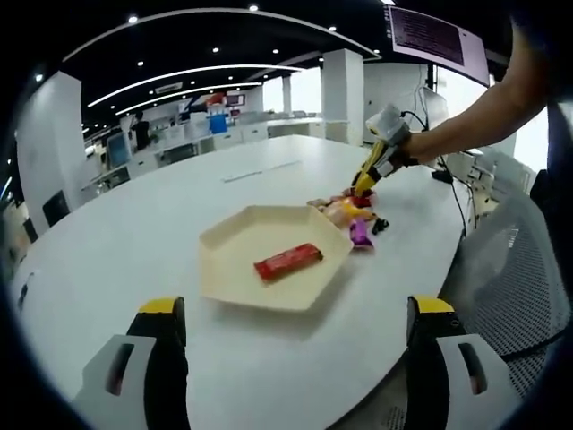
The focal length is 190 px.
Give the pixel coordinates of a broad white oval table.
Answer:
(124,241)

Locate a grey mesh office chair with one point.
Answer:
[519,268]

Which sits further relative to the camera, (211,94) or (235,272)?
(211,94)

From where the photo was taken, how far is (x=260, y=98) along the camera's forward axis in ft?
19.137

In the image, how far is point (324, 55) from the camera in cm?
343.4

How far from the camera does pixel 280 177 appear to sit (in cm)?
55.1

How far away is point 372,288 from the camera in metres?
0.213

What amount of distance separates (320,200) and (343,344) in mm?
299

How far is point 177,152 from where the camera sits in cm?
265.9

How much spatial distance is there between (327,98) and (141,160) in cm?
424.5

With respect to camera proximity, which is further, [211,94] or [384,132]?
[211,94]

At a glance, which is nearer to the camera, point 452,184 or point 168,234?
point 168,234

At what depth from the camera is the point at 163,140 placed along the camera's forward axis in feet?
5.964

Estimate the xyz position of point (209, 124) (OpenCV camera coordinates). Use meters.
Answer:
(-1.154, -1.270, 2.178)

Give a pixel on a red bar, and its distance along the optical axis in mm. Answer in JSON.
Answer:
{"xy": [288, 262], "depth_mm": 238}

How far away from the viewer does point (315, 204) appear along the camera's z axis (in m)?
0.389

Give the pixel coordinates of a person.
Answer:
[140, 134]

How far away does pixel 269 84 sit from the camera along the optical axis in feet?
18.192

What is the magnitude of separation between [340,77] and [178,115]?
5509 mm

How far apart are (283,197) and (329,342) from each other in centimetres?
33.4

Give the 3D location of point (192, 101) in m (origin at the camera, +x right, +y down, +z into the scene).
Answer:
(-3.625, -4.152, 5.104)
